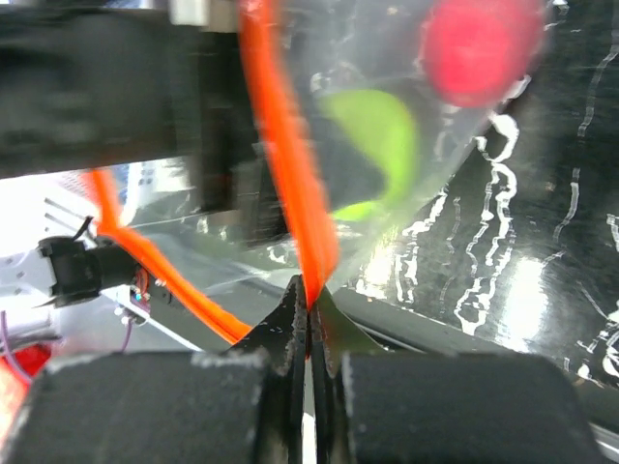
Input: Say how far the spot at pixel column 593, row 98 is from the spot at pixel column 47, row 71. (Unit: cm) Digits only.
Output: 31.2
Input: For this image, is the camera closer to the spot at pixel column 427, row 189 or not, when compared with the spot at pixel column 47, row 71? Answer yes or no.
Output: no
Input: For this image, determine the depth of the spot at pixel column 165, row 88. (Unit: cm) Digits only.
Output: 13.4
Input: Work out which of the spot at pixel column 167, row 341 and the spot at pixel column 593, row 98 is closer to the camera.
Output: spot at pixel column 593, row 98
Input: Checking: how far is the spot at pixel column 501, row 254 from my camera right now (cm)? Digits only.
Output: 30.2
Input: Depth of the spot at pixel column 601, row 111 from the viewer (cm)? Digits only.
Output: 25.6
